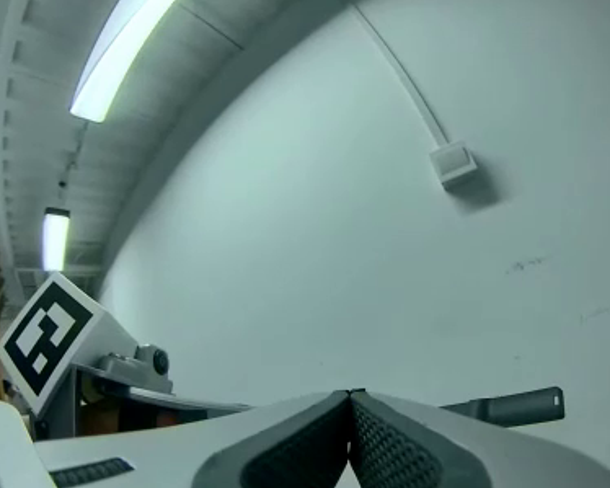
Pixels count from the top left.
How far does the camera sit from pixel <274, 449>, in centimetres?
6 centimetres.
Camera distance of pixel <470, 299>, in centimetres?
Roughly 45 centimetres from the viewpoint.
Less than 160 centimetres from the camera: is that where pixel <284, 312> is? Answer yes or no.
Yes.
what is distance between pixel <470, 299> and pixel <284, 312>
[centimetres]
Just about 55 centimetres.
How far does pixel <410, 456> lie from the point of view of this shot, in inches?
It's about 2 inches away.
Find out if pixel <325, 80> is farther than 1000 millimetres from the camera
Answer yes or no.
No.
